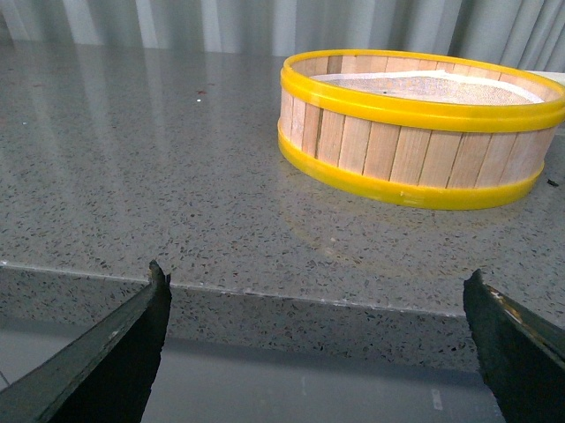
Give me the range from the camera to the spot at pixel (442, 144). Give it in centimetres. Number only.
20.7
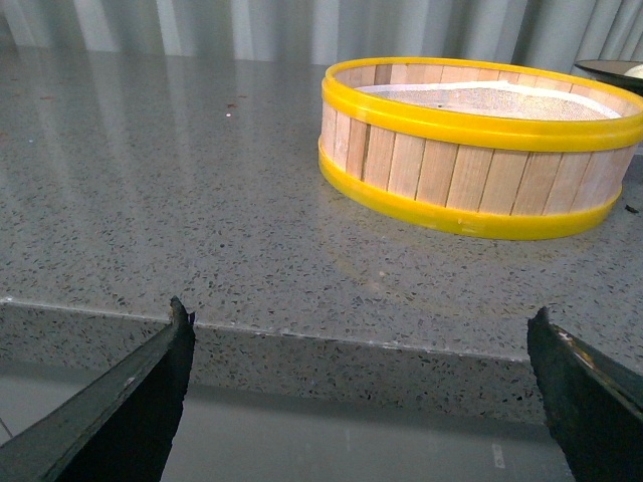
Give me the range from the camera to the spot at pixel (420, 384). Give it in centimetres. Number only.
16.6
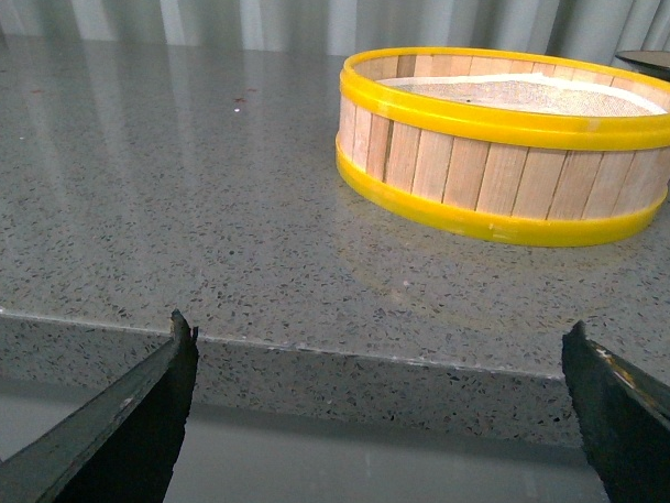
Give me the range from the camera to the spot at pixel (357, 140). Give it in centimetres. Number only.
26.5
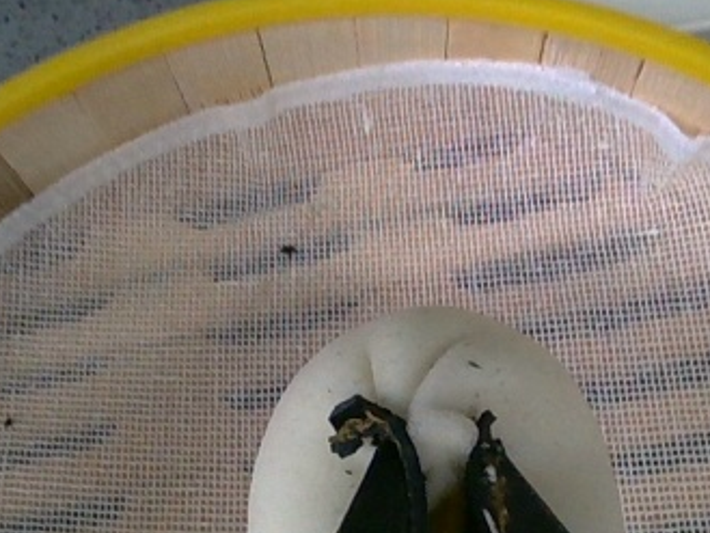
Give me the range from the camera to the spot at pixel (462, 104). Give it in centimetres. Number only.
16.7
